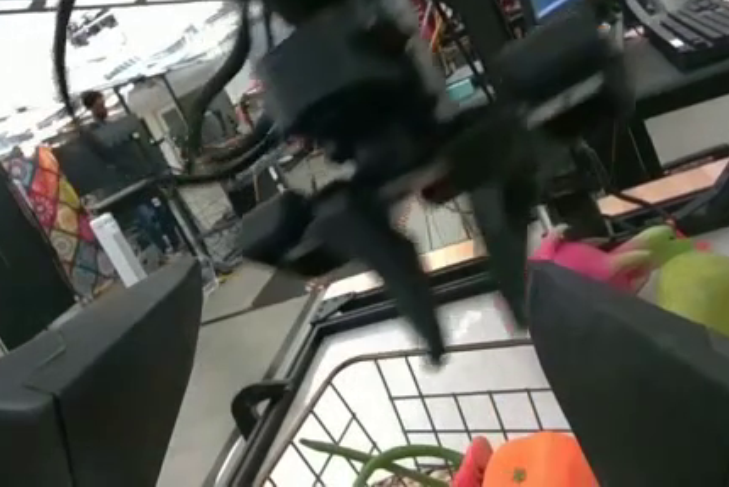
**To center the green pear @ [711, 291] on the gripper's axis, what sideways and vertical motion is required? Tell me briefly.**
28.4 cm to the right and 15.6 cm down.

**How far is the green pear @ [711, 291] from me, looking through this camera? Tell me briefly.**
Roughly 40.4 cm.

